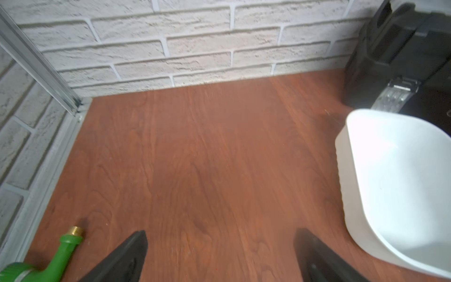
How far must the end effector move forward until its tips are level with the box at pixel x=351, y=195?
That'd be 0.125 metres.
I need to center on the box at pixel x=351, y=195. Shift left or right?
The answer is right.
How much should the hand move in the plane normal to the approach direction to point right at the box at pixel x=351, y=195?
It's 0.203 metres to the right and 0.092 metres down.
